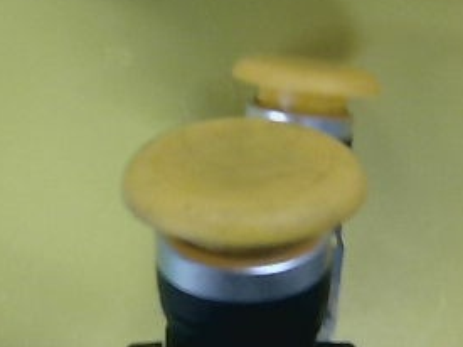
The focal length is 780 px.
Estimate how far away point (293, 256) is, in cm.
12.3
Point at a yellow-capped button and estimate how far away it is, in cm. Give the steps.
Location: (236, 186)
Opposite edges: (123, 186), (364, 186)
Span in the image = 364 - 123 = 241 px
True span ≈ 4.1 cm
Distance = focal length * true span / span in the image = 780 * 4.1 / 241 = 13.3 cm
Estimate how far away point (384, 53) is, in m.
0.23
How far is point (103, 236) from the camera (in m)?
0.24
